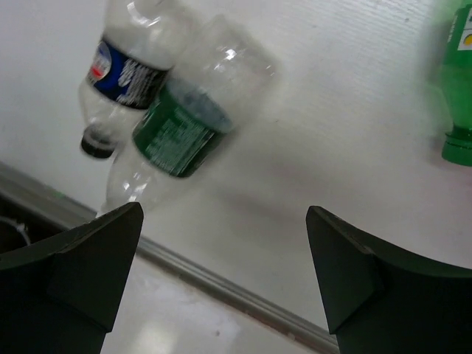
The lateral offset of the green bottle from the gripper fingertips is 151mm right.
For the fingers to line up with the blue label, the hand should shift 83mm left.
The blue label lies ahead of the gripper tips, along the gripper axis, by 127mm.
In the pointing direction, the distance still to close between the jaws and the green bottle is 96mm.
